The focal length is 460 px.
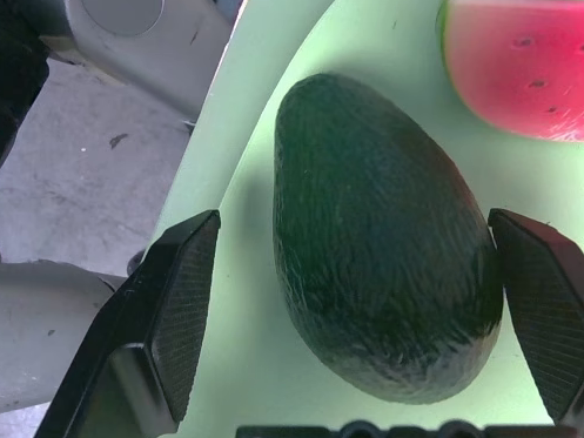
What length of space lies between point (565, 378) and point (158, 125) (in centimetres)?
92.8

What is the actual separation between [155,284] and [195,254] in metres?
0.02

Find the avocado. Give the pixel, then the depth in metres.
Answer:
(383, 282), 0.104 metres

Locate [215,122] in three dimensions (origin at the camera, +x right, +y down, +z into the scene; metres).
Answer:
(-0.026, -0.032, 0.156)

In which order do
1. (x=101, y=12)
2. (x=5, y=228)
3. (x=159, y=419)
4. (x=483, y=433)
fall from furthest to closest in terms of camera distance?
(x=5, y=228) > (x=101, y=12) > (x=159, y=419) > (x=483, y=433)

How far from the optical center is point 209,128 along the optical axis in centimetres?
15.6

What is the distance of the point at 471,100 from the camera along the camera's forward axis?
14.2cm

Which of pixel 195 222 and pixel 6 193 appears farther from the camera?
pixel 6 193

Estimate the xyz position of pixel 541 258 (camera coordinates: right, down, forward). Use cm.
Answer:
(5.4, 0.9, 9.8)

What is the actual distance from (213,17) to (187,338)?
0.28 m

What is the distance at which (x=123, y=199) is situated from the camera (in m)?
0.92

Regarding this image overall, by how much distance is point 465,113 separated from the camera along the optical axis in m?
0.16

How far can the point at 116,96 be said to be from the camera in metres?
0.93

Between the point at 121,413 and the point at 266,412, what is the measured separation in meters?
0.08

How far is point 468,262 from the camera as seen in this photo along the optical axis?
10.5cm

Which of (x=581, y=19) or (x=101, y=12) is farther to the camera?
(x=101, y=12)

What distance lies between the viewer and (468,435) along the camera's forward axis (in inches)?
2.41

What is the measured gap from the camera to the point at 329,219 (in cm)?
11.2
